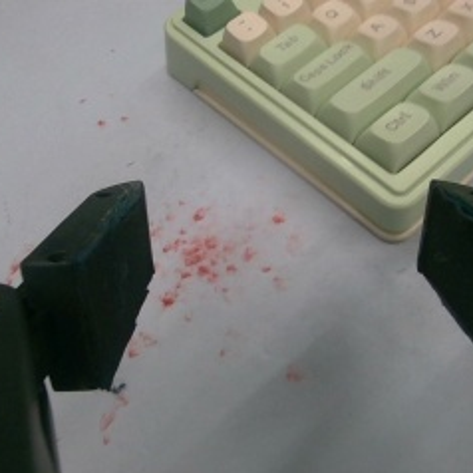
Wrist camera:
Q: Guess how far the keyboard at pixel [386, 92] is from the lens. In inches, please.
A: 5.7 in
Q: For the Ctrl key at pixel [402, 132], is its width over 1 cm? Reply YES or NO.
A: YES
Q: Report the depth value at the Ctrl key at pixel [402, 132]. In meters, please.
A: 0.136 m
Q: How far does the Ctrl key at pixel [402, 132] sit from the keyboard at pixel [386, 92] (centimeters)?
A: 1.8 cm
